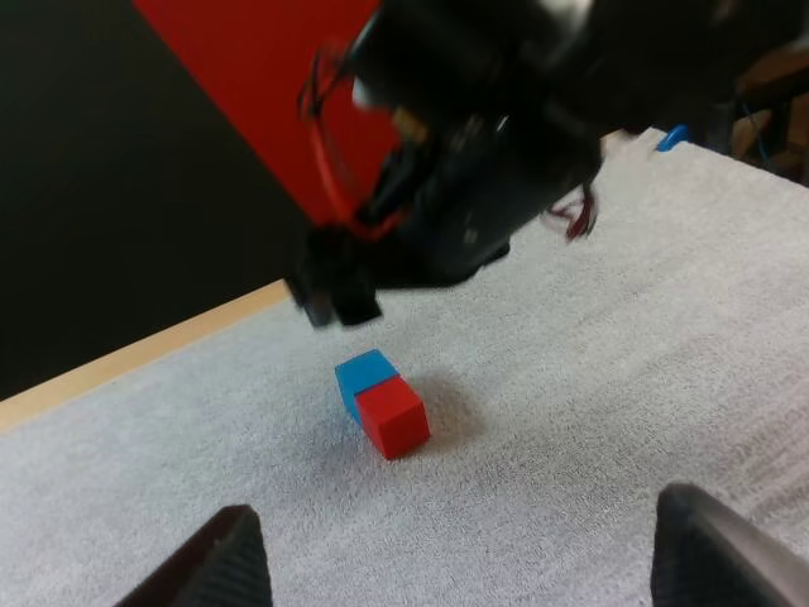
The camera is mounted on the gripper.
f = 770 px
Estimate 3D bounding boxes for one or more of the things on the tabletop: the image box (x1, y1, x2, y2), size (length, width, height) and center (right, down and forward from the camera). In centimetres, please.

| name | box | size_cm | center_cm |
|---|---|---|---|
| red cube | [356, 376, 430, 459] | [4.4, 3.8, 4.1] | [-0.9, 9.2, 58.5] |
| blue cube | [335, 349, 398, 424] | [4.2, 3.7, 4.2] | [-2.9, 7.0, 61.9] |

